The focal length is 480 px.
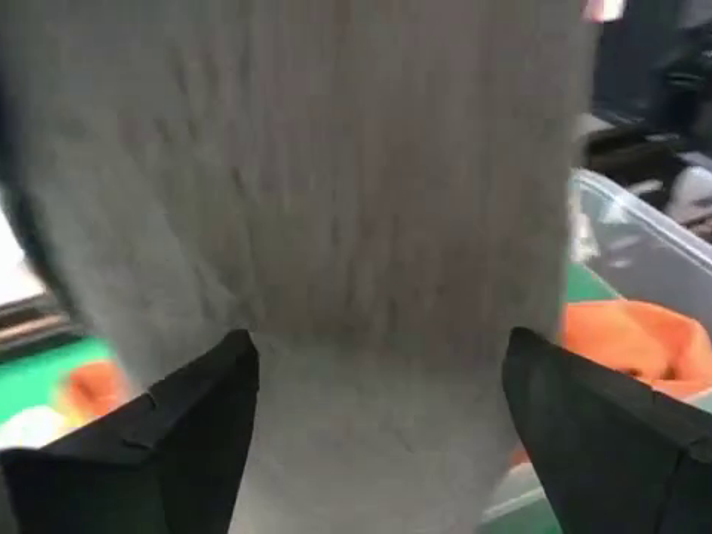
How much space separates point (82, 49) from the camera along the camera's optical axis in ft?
0.259

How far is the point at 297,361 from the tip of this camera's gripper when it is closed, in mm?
20

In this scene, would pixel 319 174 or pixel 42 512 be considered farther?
pixel 319 174

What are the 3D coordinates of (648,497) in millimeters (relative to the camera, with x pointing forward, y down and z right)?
(64, 31, 39)

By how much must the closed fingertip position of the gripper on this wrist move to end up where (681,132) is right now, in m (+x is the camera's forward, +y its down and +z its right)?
(0.478, -0.180, 0.383)

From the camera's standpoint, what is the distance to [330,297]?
10.5cm

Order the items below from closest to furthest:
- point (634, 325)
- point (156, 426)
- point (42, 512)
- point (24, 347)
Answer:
point (42, 512) → point (156, 426) → point (634, 325) → point (24, 347)

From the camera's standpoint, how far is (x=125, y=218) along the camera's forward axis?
0.312ft

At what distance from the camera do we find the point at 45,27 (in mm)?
77

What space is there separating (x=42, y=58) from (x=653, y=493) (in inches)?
4.51

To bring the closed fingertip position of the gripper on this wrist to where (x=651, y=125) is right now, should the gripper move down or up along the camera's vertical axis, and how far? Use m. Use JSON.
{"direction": "up", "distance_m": 0.194}

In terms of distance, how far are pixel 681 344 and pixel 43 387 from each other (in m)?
0.483

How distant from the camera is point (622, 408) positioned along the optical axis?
0.069 m

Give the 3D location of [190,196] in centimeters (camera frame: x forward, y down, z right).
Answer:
(9.2, -1.4, -3.2)

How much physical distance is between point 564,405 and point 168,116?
8.5cm

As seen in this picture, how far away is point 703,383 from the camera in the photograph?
226 millimetres

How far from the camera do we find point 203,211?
9.4 cm

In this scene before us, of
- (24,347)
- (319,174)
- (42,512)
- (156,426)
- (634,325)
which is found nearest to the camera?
(42,512)

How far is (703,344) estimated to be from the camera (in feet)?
0.810

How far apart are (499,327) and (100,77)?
9.6 centimetres

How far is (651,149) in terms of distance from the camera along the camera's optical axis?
604 millimetres

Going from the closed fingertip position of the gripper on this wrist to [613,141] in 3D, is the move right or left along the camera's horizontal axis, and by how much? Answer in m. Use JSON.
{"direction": "right", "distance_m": 0.323}

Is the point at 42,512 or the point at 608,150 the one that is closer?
the point at 42,512

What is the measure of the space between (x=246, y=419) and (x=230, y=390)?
12 millimetres

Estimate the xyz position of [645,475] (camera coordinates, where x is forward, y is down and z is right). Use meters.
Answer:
(0.064, 0.028, 0.038)

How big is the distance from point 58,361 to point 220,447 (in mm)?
451

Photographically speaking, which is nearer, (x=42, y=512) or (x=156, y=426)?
(x=42, y=512)
